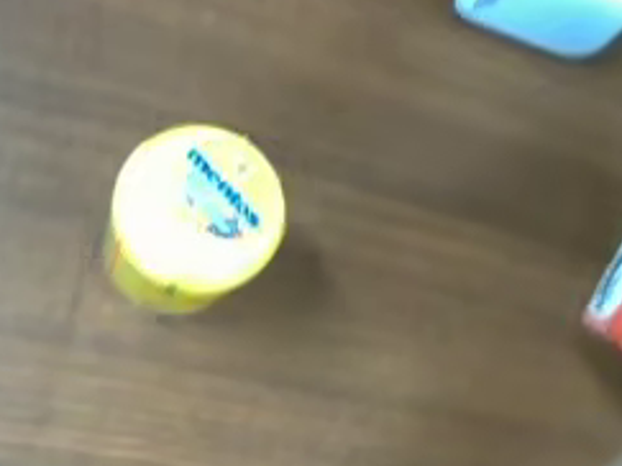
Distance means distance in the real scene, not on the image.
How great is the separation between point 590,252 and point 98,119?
256 mm

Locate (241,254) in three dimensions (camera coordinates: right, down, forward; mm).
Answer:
(-22, 8, 279)

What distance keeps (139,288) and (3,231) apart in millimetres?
69

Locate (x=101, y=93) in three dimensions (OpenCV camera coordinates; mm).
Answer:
(-90, -60, 381)

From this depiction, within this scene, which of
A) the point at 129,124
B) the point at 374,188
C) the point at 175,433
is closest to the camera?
the point at 175,433

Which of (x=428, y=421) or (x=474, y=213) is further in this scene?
(x=474, y=213)

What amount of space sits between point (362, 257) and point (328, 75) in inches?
3.55

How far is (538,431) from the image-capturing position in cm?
40.6

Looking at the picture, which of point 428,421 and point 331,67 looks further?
point 331,67

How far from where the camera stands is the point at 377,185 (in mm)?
410

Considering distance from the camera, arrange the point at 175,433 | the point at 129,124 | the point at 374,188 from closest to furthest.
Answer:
the point at 175,433 < the point at 129,124 < the point at 374,188

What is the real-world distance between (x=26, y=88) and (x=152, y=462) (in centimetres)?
16.7

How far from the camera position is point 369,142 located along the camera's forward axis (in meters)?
0.413

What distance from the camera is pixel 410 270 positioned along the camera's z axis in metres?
0.405

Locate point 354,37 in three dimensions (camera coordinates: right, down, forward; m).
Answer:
(0.023, -0.096, 0.423)

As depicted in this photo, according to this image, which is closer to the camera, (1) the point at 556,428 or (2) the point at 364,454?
(2) the point at 364,454

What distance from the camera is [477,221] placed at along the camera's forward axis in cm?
42.1

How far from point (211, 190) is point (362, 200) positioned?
138 mm

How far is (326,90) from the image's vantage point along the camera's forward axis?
413 millimetres

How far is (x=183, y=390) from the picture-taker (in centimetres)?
36.2

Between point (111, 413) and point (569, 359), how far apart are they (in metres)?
0.229

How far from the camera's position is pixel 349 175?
0.406 m

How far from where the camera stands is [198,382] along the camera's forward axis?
365 millimetres
